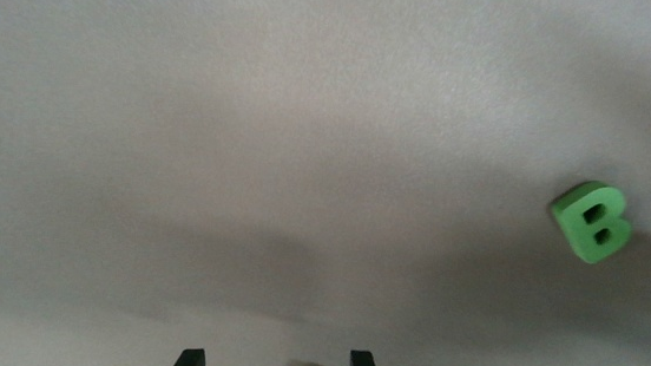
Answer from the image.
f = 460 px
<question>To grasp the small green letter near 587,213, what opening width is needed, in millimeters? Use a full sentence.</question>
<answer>The width of the small green letter near 587,213 is 27 millimetres.</answer>
